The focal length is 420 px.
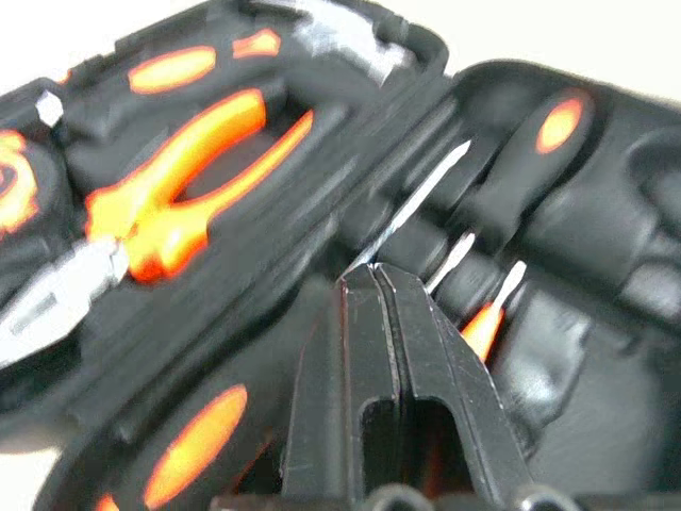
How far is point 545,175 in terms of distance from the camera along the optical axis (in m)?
0.15

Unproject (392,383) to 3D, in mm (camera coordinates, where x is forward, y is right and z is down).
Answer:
(60, 8, 18)

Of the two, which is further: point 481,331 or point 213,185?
point 213,185

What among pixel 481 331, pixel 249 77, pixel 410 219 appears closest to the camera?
pixel 481 331

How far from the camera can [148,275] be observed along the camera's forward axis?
0.13 m

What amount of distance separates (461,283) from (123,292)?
0.10 m

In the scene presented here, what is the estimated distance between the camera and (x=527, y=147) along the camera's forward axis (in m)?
0.15

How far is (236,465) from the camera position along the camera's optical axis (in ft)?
0.31

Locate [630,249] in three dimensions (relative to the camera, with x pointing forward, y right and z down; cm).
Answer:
(13.1, 9.2, -0.3)

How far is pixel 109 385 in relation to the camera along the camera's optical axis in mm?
102

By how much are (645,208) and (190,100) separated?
174 millimetres

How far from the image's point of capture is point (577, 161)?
0.16 meters

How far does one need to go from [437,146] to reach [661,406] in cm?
11.3

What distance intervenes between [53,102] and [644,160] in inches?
9.12

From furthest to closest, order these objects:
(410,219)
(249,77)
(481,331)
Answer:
(249,77), (410,219), (481,331)

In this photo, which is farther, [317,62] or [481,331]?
[317,62]

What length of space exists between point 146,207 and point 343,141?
0.235 ft

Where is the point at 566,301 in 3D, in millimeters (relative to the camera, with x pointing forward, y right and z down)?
(135, 73, 14)

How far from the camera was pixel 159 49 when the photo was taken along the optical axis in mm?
191

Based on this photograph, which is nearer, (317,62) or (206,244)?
(206,244)

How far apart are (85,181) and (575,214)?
17.1cm

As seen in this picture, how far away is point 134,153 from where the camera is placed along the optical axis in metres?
0.16

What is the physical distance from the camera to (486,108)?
18.2cm
